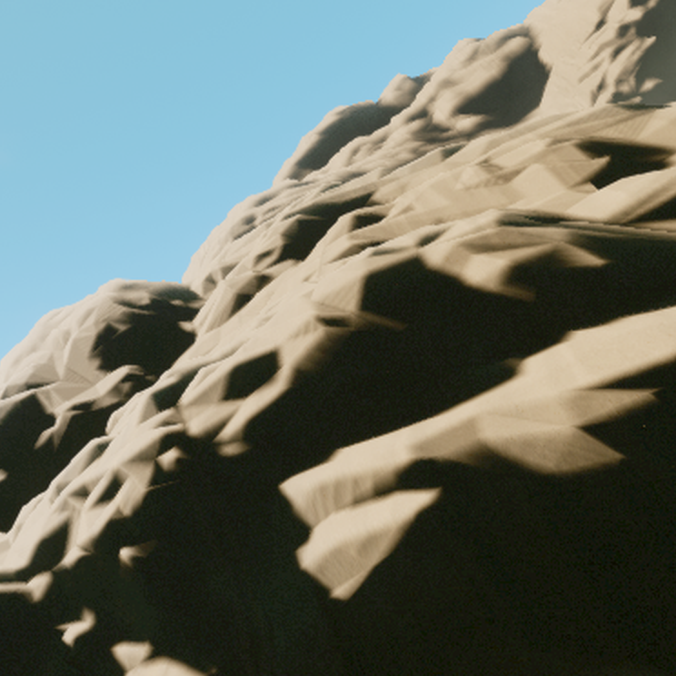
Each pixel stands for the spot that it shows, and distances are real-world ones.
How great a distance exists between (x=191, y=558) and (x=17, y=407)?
1072 centimetres

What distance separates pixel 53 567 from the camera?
10393mm

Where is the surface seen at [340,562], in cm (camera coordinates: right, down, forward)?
(0, 259, 707)

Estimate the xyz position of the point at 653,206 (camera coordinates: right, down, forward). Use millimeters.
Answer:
(4824, -2071, 9215)

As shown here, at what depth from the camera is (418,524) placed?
21.6 ft

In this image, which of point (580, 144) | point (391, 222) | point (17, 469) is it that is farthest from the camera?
point (17, 469)

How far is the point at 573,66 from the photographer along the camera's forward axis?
63.9 m

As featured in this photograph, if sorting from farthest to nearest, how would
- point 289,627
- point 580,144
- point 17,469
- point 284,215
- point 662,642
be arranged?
point 284,215 → point 17,469 → point 580,144 → point 289,627 → point 662,642

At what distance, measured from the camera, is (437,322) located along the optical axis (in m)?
8.56

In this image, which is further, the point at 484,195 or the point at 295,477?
the point at 484,195

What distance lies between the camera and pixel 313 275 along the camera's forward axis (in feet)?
44.4

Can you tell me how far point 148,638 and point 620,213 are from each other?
31.9 ft

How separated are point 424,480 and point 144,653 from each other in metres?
5.19

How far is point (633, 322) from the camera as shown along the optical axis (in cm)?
691

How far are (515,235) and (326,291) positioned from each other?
302cm

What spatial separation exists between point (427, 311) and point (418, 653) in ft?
14.0

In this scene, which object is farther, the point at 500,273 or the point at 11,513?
the point at 11,513

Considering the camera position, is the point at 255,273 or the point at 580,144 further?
the point at 255,273

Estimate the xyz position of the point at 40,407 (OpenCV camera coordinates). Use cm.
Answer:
(-863, 199, 1644)

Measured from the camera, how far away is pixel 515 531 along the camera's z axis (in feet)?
21.1

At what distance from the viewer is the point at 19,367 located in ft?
68.1

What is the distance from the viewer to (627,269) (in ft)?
25.8

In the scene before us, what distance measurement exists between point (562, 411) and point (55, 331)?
19.3m
